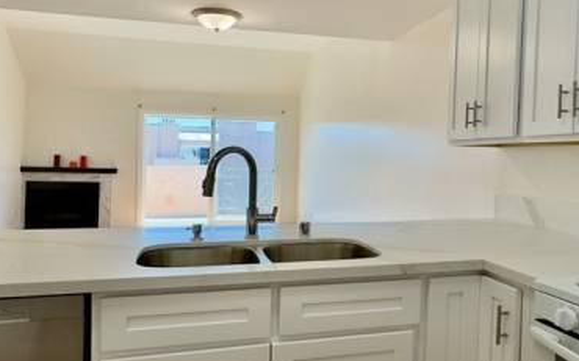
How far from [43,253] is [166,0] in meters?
2.03

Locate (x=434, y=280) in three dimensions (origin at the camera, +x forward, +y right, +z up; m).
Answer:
(1.73, 0.50, -0.34)

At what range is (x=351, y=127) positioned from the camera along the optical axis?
4.93 m

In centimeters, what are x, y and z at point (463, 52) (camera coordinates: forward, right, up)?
(231, 83, 60)

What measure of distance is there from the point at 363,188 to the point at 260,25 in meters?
1.64

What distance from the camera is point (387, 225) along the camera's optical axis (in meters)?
2.42

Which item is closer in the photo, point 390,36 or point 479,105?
point 479,105

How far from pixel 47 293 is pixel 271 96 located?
602cm

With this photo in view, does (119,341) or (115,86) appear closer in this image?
(119,341)

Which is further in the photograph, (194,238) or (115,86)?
(115,86)

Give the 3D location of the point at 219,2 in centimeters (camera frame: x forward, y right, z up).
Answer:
(330, -42, 114)

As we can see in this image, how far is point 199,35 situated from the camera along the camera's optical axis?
6045 mm

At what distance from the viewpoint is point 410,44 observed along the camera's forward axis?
11.9ft

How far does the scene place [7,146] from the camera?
6.02 m

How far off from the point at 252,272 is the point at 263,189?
5.81 meters

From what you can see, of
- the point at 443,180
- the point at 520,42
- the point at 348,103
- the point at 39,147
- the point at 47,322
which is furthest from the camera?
the point at 39,147

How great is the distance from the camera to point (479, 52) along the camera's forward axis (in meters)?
2.18

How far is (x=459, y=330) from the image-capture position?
1.76m

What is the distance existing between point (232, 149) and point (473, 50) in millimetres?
1162

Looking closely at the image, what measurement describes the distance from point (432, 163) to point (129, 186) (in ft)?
15.9

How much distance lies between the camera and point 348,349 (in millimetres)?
1683

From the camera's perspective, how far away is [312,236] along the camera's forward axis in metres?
2.13

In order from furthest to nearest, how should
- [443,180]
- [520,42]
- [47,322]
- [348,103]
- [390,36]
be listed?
1. [348,103]
2. [390,36]
3. [443,180]
4. [520,42]
5. [47,322]
